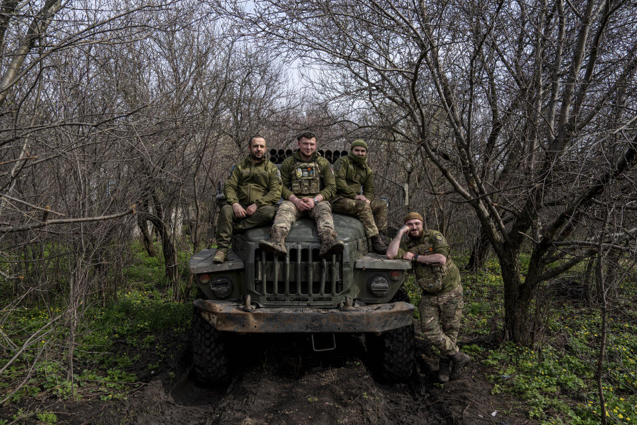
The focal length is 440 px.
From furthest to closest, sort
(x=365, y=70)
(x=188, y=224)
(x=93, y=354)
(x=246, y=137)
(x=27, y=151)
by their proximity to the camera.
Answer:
(x=246, y=137)
(x=188, y=224)
(x=365, y=70)
(x=93, y=354)
(x=27, y=151)

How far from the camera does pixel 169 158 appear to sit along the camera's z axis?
6.71 metres

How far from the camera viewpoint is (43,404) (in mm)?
3898

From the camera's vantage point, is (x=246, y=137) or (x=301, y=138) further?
(x=246, y=137)

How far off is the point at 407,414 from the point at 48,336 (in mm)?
4026

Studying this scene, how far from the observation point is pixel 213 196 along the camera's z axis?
9.44m

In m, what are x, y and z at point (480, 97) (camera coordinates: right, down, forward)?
(2.04, -1.45, 5.59)

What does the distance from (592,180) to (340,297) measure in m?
2.52

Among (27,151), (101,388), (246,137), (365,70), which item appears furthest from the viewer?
(246,137)

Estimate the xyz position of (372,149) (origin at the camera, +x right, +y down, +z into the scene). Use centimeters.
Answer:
(128, -148, 1048)

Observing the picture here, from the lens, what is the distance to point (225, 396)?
14.0ft

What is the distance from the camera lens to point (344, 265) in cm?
439

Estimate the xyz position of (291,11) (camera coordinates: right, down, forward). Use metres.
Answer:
(-0.33, -2.44, 5.39)

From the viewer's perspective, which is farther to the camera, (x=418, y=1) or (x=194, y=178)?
(x=194, y=178)

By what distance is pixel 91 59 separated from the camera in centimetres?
574

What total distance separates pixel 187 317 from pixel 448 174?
13.8ft

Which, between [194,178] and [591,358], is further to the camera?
[194,178]

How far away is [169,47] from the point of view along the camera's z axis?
723cm

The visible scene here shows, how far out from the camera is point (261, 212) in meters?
4.92

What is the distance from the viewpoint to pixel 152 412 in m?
3.90

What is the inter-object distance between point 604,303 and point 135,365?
4594 millimetres

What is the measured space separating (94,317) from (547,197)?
5868mm

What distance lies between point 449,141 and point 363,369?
3.09 metres
